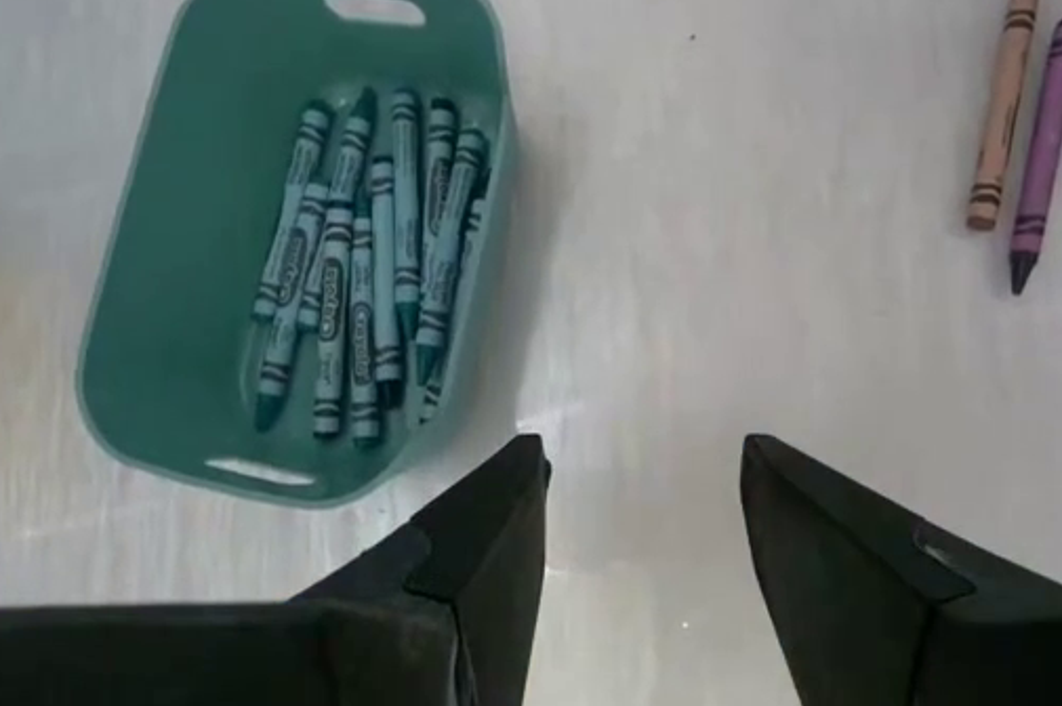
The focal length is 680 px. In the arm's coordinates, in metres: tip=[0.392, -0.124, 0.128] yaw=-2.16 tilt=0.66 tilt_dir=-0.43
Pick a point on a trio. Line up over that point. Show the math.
Trio: pixel (1058, 135)
Where the gripper would land: (657, 515)
Gap right in the image ≈ 0.133 m
Gap up in the image ≈ 0.116 m
Image right, in the arm's axes = (cos(yaw), sin(yaw)) = (cos(-2.16), sin(-2.16)) = (-0.556, -0.831)
Image up, in the arm's axes = (-sin(yaw), cos(yaw)) = (0.831, -0.556)
Move = gap right · image right + gap up · image up = 0.133 · (-0.556, -0.831) + 0.116 · (0.831, -0.556) = (0.022, -0.175) m
Target = tip + move = (0.392, -0.124) + (0.022, -0.175) = (0.414, -0.299) m
Length of the move = √(0.022² + (-0.175)²) = 0.176 m
Lined up before moving (within 0.02 m)? 0.176 ≥ 0.02, so no
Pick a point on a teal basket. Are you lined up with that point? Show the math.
Teal basket: pixel (177, 324)
Where the gripper would land: (657, 515)
Gap right in the image ≈ -0.151 m
Gap up in the image ≈ 0.059 m
Image right, in the arm's axes = (cos(yaw), sin(yaw)) = (cos(-2.16), sin(-2.16)) = (-0.556, -0.831)
Image up, in the arm's axes = (-sin(yaw), cos(yaw)) = (0.831, -0.556)
Move = gap right · image right + gap up · image up = -0.151 · (-0.556, -0.831) + 0.059 · (0.831, -0.556) = (0.133, 0.093) m
Target = tip + move = (0.392, -0.124) + (0.133, 0.093) = (0.525, -0.031) m
Length of the move = √(0.133² + 0.093²) = 0.162 m
Lined up (within 0.02 m)? 0.162 ≥ 0.02, so no
